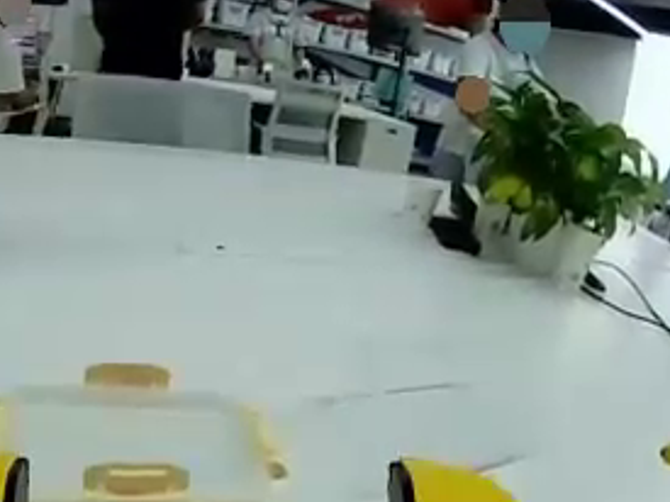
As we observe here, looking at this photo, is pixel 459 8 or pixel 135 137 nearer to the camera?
pixel 135 137

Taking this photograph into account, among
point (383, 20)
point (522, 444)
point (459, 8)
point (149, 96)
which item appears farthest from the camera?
point (459, 8)

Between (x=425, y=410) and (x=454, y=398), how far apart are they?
0.141 feet

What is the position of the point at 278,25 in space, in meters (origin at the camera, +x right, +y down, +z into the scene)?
(-0.459, -2.123, 4.531)

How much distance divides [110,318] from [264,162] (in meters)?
0.830

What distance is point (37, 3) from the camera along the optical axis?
2.549 meters

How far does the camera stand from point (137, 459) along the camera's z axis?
0.967 ft

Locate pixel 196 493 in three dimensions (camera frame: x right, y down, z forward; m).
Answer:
(-0.078, 0.151, 0.285)

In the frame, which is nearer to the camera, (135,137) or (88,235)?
(88,235)

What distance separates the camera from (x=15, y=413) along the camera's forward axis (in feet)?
0.952

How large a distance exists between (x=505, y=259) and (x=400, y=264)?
26.8cm

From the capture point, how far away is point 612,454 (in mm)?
420

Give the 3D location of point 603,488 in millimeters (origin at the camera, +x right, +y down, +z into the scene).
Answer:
(246, 202, 371)

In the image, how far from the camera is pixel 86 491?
0.793 ft

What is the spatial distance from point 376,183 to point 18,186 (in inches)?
32.37

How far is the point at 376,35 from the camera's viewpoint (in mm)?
4306

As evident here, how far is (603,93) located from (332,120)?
466.2 centimetres

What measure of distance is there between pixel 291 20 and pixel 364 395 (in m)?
4.806

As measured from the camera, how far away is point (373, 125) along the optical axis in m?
3.449

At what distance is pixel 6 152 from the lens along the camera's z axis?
0.843 m

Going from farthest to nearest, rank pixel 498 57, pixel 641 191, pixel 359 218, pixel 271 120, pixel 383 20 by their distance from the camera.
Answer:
1. pixel 383 20
2. pixel 271 120
3. pixel 498 57
4. pixel 359 218
5. pixel 641 191

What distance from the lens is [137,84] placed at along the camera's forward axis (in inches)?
44.02

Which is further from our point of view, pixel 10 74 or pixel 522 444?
pixel 10 74
